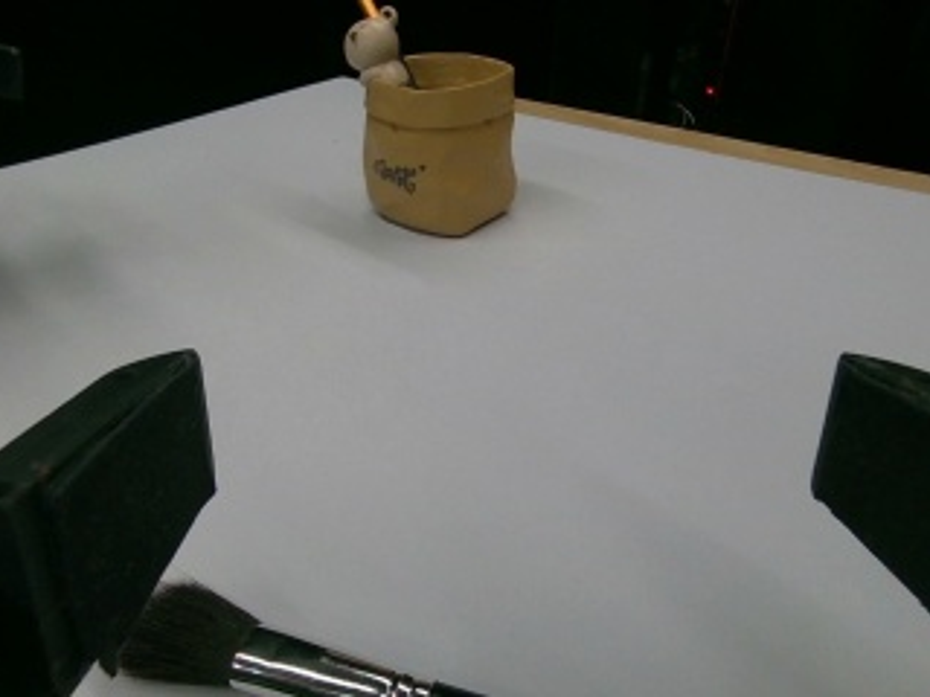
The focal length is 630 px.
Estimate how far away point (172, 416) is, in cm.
7.8
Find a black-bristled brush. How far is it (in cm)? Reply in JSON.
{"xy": [196, 643], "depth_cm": 14.8}
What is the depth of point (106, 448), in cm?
6.5
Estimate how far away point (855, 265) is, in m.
0.29
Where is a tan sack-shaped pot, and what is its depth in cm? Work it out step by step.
Location: (437, 143)
Opposite edges: (364, 143), (510, 143)
Span in pixels = 510 - 364 = 146 px
True span ≈ 7.7 cm
Depth = focal length × true span / span in pixels = 630 × 7.7 / 146 = 33.2 cm
